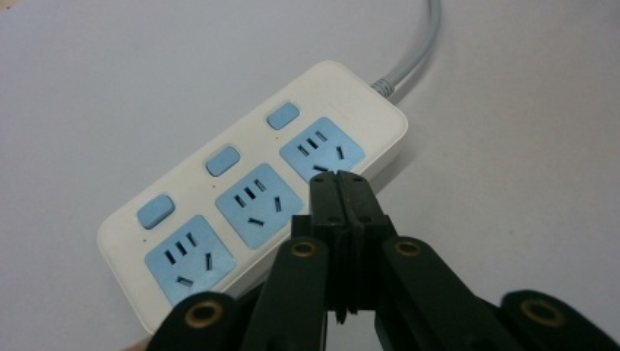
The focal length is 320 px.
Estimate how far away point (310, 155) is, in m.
0.170
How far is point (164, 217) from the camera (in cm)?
16.1
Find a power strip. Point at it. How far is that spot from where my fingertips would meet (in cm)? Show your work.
Where the fingertips would meet: at (337, 196), depth ≈ 11.4 cm
Power strip: at (192, 237), depth ≈ 15.6 cm
Forward = object depth − fingertip depth = 15.6 − 11.4 = 4.2 cm
Right of the fingertips ≈ -6.8 cm
Down from the fingertips ≈ 2.3 cm
Distance = √(forward² + right² + down²) = √(4.2² + (-6.8)² + 2.3²) = 8.3 cm
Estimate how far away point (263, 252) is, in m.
0.151
